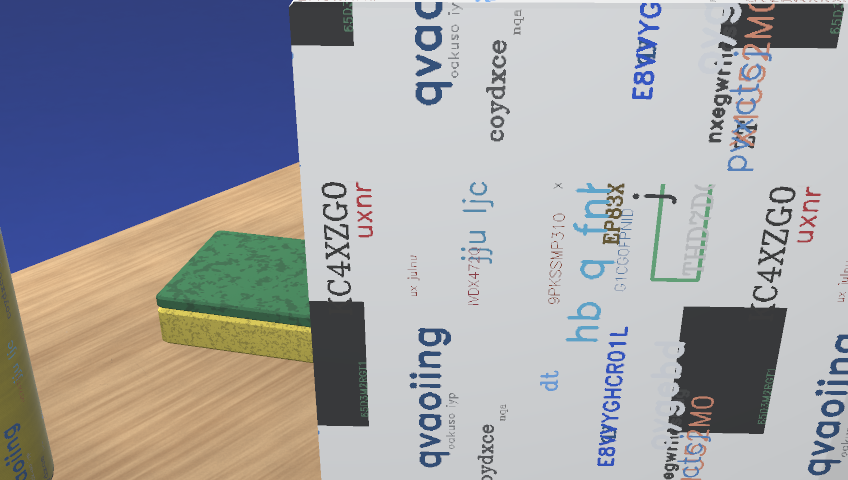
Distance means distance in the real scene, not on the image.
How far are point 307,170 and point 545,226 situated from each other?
4.6 cm

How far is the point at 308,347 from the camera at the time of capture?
1.422ft

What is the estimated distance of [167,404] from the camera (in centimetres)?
41.4

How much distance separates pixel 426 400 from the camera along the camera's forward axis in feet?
0.692

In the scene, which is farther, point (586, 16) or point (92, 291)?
point (92, 291)

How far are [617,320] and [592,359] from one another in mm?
10

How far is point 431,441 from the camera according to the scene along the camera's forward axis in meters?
0.216

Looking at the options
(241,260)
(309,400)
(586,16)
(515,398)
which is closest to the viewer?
(586,16)

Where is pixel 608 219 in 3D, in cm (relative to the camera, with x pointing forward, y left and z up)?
(19.0, -3.5, 0.4)

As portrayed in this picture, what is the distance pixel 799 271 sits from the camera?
19.3cm

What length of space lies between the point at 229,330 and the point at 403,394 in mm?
243

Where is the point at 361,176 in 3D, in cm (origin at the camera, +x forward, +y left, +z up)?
(18.8, 1.2, 1.2)

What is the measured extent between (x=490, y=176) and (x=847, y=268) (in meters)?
0.071

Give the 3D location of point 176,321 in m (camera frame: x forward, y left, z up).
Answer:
(0.445, 0.110, -0.036)

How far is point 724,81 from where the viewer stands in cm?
17.6

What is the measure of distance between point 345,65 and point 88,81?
292.0 centimetres

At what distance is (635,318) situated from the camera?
0.200m

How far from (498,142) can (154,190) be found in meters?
2.139

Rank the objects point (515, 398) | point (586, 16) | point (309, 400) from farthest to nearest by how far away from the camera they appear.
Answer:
point (309, 400), point (515, 398), point (586, 16)

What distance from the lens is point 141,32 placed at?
10.993ft

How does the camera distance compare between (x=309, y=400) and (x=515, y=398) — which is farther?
(x=309, y=400)

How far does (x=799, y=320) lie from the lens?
0.199 m

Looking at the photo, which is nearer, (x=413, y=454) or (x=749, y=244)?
(x=749, y=244)
